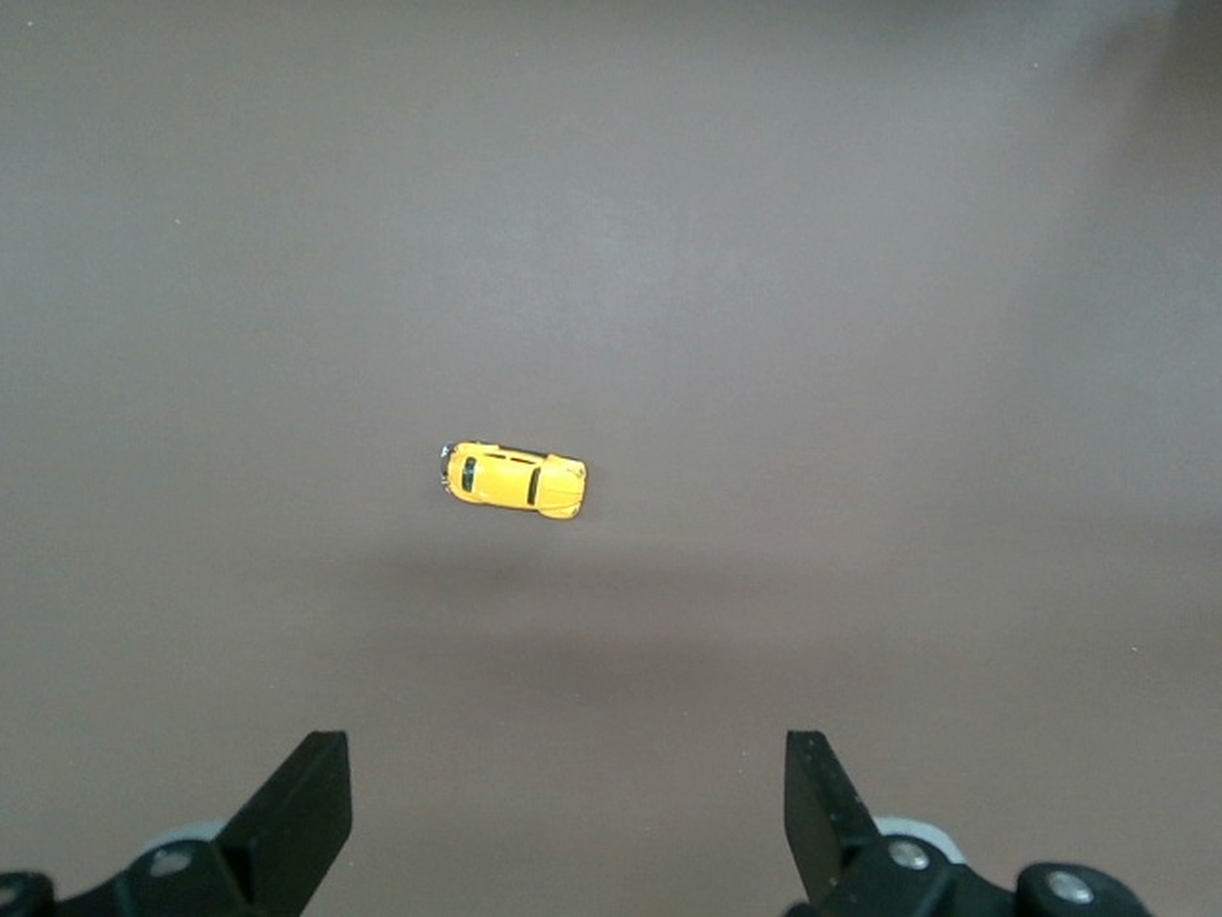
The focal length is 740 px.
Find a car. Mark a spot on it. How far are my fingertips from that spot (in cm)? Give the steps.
Where the fingertips would meet: at (570, 746), depth ~ 16.4 cm
Car: at (518, 480), depth ~ 55.4 cm
Ahead = object depth - fingertip depth = 55.4 - 16.4 = 39.0 cm
Right of the fingertips ~ -6.3 cm
Down from the fingertips ~ -5.2 cm
Distance = sqrt(ahead**2 + right**2 + down**2) = sqrt(39.0**2 + (-6.3)**2 + (-5.2)**2) = 39.8 cm
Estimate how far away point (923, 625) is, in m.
0.616
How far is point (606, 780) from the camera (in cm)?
62.3
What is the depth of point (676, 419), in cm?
58.7
